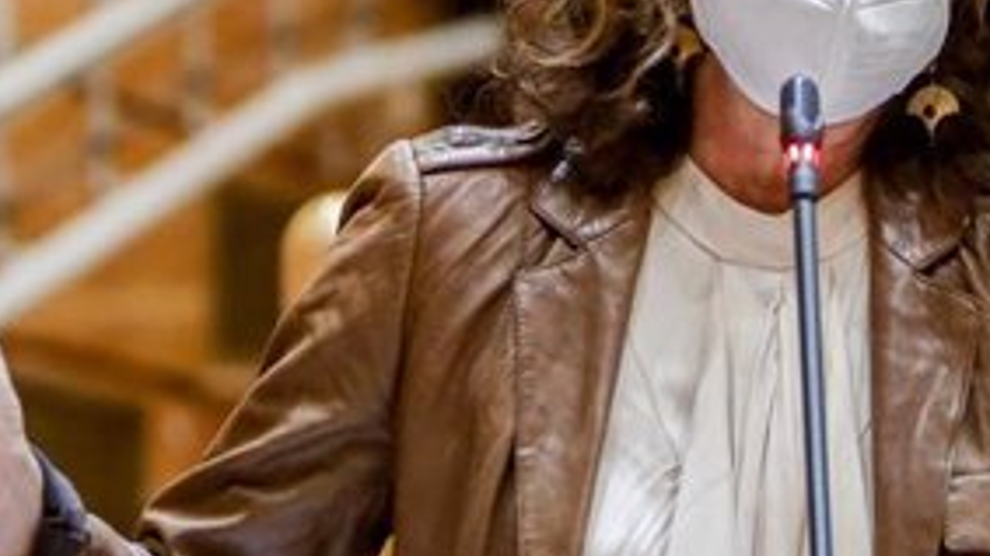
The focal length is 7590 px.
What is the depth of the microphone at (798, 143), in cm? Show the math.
Edges: (796, 75), (808, 206)
True span parallel to the image plane: about 4.3 cm
Apparent span = sqrt((808 - 796)^2 + (206 - 75)^2) = 132 px
Distance = focal length * true span / apparent span = 7590 * 4.3 / 132 = 247.2 cm
